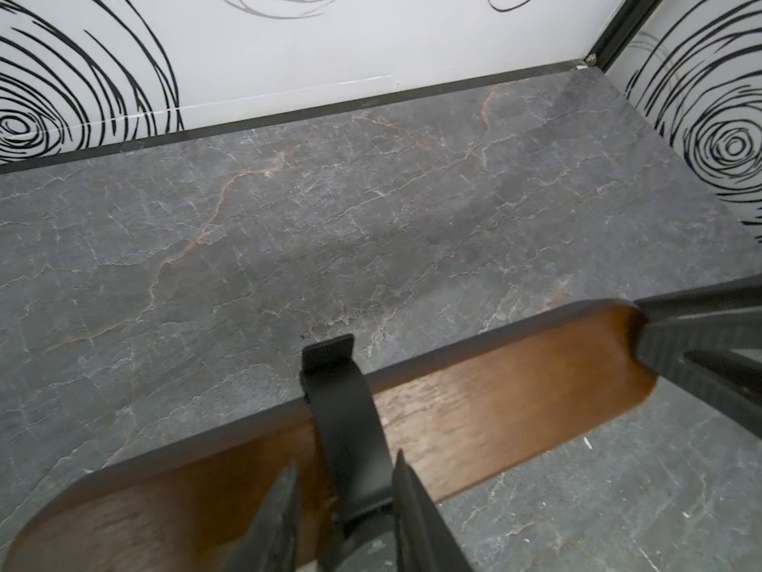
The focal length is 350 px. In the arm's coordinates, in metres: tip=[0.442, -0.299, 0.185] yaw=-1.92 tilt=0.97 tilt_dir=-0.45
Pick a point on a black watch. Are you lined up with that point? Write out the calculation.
Black watch: pixel (342, 415)
Spot straight below the gripper: (339, 480)
Offset right in the image ≈ 0.001 m
Offset up in the image ≈ 0.016 m
Image right, in the arm's axes = (cos(yaw), sin(yaw)) = (cos(-1.92), sin(-1.92)) = (-0.342, -0.940)
Image up, in the arm's axes = (-sin(yaw), cos(yaw)) = (0.940, -0.342)
Move = offset right × image right + offset up × image up = 0.001 × (-0.342, -0.940) + 0.016 × (0.940, -0.342) = (0.015, -0.006) m
Goal = tip + move = (0.442, -0.299) + (0.015, -0.006) = (0.457, -0.305) m
Distance to move = √(0.015² + (-0.006)²) = 0.016 m
Lined up (within 0.02 m)? 0.016 < 0.02, so yes
